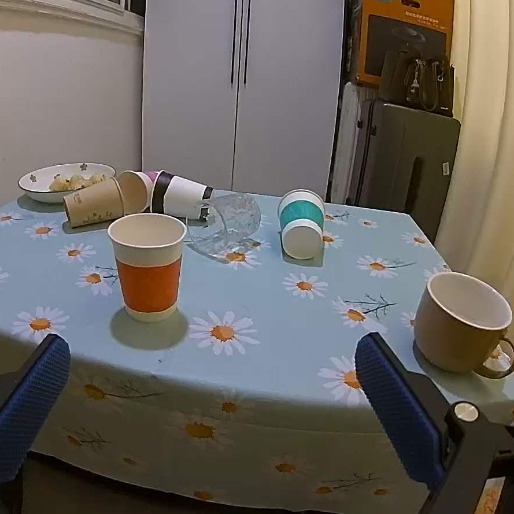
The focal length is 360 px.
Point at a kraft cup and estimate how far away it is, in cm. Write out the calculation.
Pixel: (100, 202)
Opposite edges: (90, 186), (98, 222)
Apparent span = sqrt((98 - 90)^2 + (222 - 186)^2) = 37 px
Real span ≈ 5.9 cm
Depth = focal length * real span / apparent span = 360 * 5.9 / 37 = 57.4 cm
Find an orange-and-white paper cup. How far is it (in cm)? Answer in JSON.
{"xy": [161, 257], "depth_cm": 31.1}
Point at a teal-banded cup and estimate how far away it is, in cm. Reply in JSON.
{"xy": [299, 207], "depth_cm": 49.0}
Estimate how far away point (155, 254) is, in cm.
30.7
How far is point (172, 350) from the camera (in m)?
0.313
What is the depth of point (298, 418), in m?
0.265
